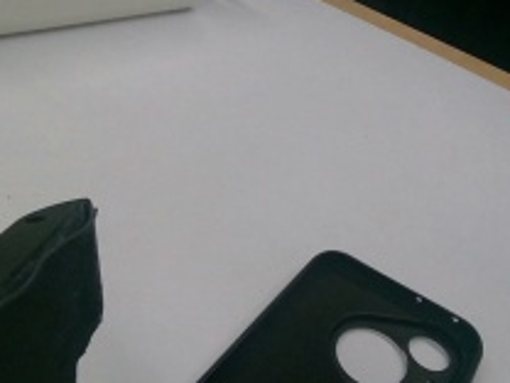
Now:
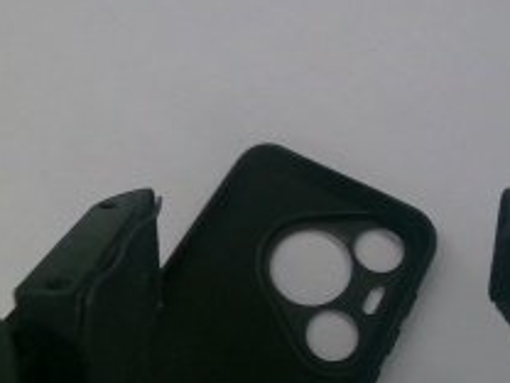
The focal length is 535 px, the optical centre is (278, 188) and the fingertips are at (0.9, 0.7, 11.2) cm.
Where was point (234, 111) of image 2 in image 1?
[302, 235]
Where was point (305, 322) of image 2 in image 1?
out of view
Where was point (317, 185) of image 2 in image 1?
[376, 292]
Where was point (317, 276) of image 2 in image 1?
[377, 365]
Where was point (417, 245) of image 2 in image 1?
[464, 352]
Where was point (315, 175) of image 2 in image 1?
[375, 283]
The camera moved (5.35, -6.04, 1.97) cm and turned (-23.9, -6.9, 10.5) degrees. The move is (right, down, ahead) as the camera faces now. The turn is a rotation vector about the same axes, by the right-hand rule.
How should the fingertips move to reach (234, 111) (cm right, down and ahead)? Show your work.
Same point in image 1: (302, 235)
Lens distortion: small
Without the rotation = (302, 235) rotated by (23.9, 6.9, -10.5) degrees = (358, -7)
Parallax in x = 358 − 234 = 124 px
Pixels from centre = 358 − 278 = 80 px
Depth = (focal length × move right − pixels from centre × move ahead) / parallax = (535 × 5.35 − 80 × 1.97) / 124 = (2862.25 − 157.6) / 124 = 2704.65 / 124 = 21.8 cm
Right of the camera = (x − centre x) × depth / focal length = (234 − 278) × 21.8 / 535 = -1.8 cm
Down from the camera = (y − centre y) × depth / focal length = (111 − 188) × 21.8 / 535 = -3.1 cm
From the fingertips = (right, down, depth) − fingertips = (-1.8, -3.1, 21.8) − (0.9, 0.7, 11.2) = (-2.7, -3.8, 10.6) cm
Between the fingers? no
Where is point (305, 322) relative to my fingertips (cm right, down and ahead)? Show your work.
Same point in image 1: out of view, so can't triangulate
Depth by eye ≈ 17.9 cm
Right of the camera = (x − centre x) × depth / focal length = (305 − 278) × 17.9 / 535 = 0.9 cm
Down from the camera = (y − centre y) × depth / focal length = (322 − 188) × 17.9 / 535 = 4.5 cm
From the fingertips = (right, down, depth) − fingertips = (0.9, 4.5, 17.9) − (0.9, 0.7, 11.2) = (0.0, 3.8, 6.7) cm
Between the fingers? no
